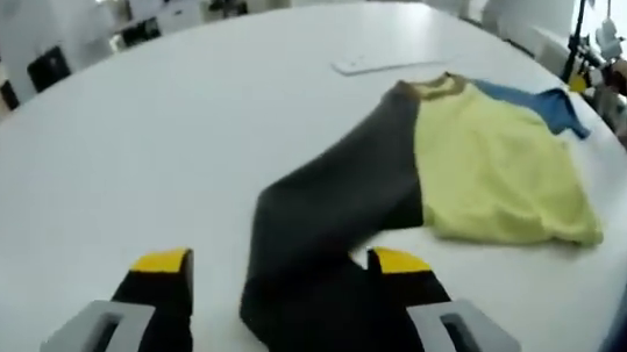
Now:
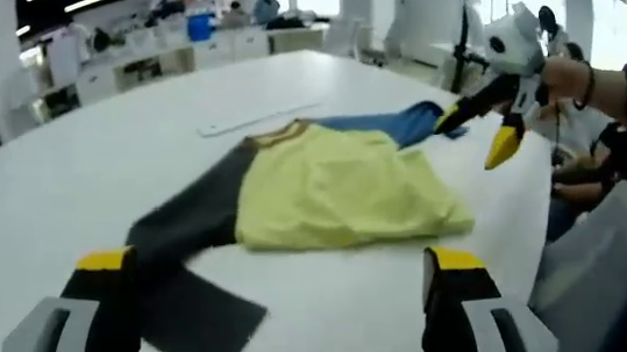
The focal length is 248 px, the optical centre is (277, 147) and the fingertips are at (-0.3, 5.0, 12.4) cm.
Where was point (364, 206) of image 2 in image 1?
[539, 196]
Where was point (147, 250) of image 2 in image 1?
[300, 224]
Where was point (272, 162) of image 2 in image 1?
[440, 120]
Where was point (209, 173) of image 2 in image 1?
[369, 123]
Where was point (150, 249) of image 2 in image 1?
[305, 222]
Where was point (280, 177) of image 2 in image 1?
[454, 143]
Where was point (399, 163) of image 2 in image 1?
[562, 152]
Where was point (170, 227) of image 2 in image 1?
[327, 193]
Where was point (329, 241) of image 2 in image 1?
[514, 235]
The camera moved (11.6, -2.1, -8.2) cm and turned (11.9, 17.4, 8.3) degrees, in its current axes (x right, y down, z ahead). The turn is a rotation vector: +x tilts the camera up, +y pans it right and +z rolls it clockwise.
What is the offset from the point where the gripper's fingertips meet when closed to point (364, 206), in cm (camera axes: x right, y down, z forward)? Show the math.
Match in image 1: (539, 196)
Lens distortion: too large to triangulate
Depth by eye ≈ 28.5 cm
Right of the camera ≈ 10.7 cm
Down from the camera ≈ 7.3 cm
Offset = (right, down, depth) - fingertips = (10.7, 7.3, 28.5) - (-0.3, 5.0, 12.4) = (11.0, 2.3, 16.1) cm
Between the fingers? no
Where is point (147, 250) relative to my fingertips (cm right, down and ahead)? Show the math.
Match in image 1: (300, 224)
Lens distortion: too large to triangulate
Depth by eye ≈ 21.6 cm
Right of the camera ≈ -13.6 cm
Down from the camera ≈ 10.8 cm
Offset = (right, down, depth) - fingertips = (-13.6, 10.8, 21.6) - (-0.3, 5.0, 12.4) = (-13.3, 5.8, 9.2) cm
Between the fingers? no
